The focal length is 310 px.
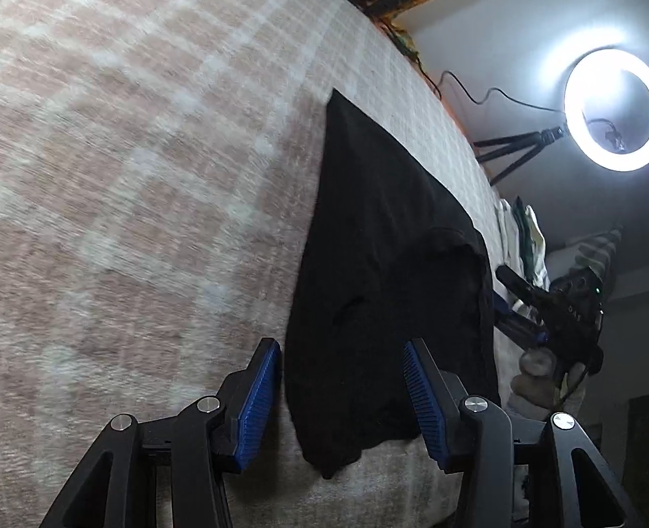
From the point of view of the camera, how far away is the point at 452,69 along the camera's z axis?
1.471ft

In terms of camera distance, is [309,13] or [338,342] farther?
[309,13]

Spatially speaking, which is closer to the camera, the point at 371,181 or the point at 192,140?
the point at 192,140

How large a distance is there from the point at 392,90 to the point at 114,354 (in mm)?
337

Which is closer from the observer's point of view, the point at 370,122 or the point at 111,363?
the point at 111,363

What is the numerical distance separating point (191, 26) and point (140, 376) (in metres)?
0.179

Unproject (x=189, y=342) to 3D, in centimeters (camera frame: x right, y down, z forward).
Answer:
(-4.9, 2.8, 10.2)

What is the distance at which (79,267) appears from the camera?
0.258 feet

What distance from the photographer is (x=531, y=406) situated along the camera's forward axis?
258 mm

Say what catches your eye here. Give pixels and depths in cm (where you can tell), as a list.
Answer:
- lit ring light (615, 108)
- pink-and-white plaid blanket (123, 159): 9.5 cm
- black garment (388, 279): 18.2 cm

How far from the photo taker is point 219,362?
10.8 cm

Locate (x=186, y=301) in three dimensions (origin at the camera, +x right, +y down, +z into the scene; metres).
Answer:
(-0.051, 0.014, 0.105)

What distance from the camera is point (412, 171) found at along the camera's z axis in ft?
0.744

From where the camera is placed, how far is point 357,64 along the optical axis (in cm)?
25.2

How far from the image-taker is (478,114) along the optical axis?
520 mm

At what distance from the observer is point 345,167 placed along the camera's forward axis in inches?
7.02

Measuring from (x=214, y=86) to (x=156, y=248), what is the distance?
0.091 metres

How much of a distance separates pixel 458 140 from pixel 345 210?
0.406 meters
